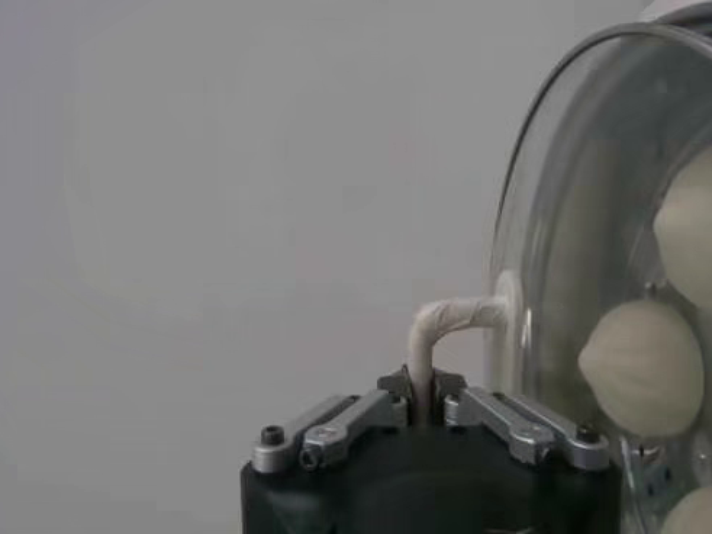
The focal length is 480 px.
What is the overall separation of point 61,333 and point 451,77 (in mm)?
520

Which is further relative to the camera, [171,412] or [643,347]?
[171,412]

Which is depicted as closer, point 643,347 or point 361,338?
point 643,347

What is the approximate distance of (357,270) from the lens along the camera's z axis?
0.542 meters

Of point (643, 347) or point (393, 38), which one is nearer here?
point (643, 347)

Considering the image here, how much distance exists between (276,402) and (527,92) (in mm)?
456

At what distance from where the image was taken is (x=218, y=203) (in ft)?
1.781

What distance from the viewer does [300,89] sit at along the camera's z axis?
1.787 ft

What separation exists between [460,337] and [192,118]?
1.280ft

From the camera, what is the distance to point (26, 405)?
0.540 meters

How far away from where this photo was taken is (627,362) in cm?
23.3

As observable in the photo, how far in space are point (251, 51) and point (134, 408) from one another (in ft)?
1.365

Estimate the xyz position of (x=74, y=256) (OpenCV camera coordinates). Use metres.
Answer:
(-0.306, -0.012, 0.542)

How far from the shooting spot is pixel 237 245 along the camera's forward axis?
1.779ft

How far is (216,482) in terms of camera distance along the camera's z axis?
0.536 meters

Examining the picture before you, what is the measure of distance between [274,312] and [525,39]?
42.6cm

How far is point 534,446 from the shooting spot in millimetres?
144

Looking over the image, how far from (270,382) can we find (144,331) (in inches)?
5.86

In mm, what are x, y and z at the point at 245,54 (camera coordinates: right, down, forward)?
(-123, -238, 545)

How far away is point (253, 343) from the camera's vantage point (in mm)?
540

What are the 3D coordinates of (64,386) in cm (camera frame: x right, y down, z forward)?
(-31.6, 13.0, 54.0)
